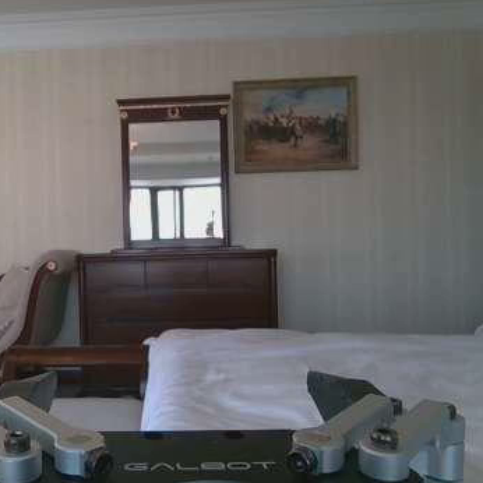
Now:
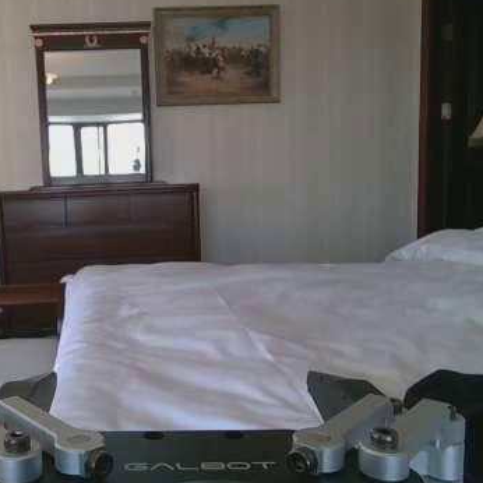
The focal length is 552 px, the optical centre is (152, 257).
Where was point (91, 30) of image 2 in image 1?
[173, 102]
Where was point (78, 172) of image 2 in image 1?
[155, 235]
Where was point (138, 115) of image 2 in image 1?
[216, 180]
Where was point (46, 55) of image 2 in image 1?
[131, 126]
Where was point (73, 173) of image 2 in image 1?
[150, 236]
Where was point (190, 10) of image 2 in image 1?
[268, 83]
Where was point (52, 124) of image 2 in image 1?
[132, 189]
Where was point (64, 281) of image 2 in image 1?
[148, 343]
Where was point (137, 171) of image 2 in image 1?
[214, 235]
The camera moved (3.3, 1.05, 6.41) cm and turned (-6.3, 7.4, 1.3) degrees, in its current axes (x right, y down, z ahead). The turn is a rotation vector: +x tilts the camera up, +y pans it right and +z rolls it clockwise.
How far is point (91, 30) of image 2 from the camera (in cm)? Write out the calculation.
In image 1: (173, 102)
Lens distortion: small
Without the rotation = (173, 102) rotated by (6.3, -7.4, -1.3) degrees = (97, 34)
Shift in x = 97 − 91 = 6 px, too small to triangulate
Depth ≈ 331.7 cm
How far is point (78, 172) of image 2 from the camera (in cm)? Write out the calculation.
In image 1: (155, 235)
Lens distortion: small
Without the rotation = (155, 235) rotated by (6.3, -7.4, -1.3) degrees = (82, 174)
Shift in x = 82 − 78 = 4 px, too small to triangulate
Depth ≈ 347.1 cm
